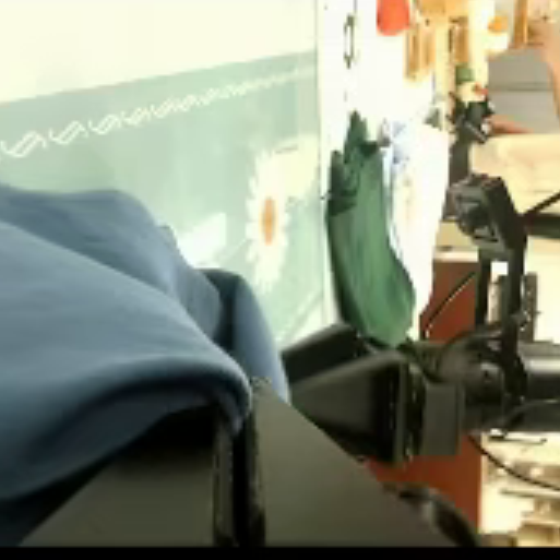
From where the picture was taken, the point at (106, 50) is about 392 mm away.
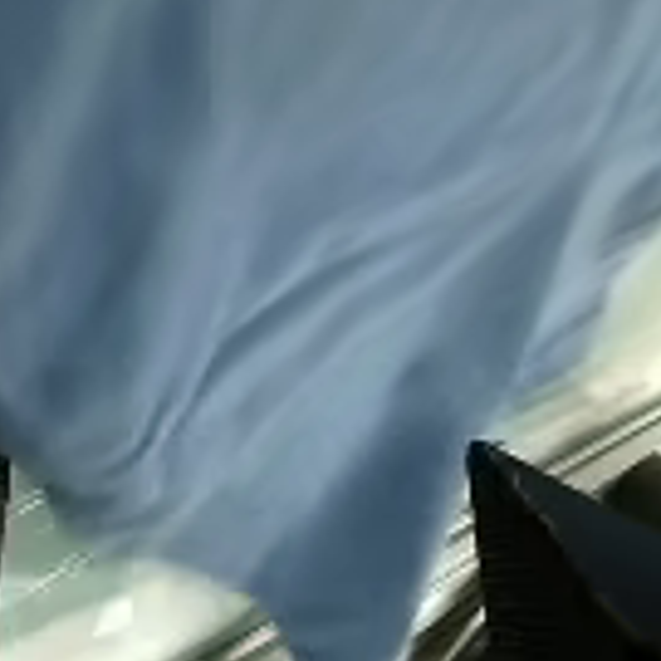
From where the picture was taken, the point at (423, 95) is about 189 mm away.
